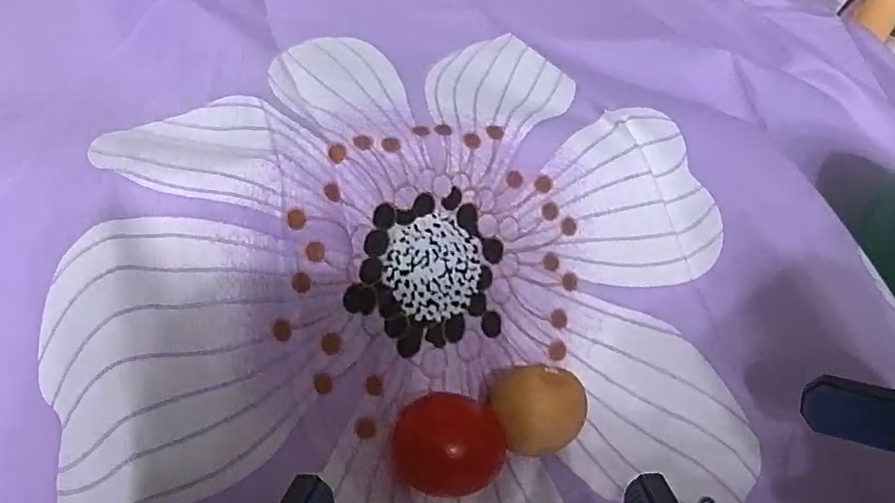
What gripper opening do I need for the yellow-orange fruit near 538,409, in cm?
Approx. 2.5cm.

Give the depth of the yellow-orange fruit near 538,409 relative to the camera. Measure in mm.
Approx. 155mm.

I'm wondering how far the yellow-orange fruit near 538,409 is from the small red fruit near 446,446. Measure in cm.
Approx. 2.7cm.

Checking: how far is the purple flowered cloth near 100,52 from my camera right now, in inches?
Approx. 7.6in.

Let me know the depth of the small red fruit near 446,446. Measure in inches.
Approx. 5.7in.

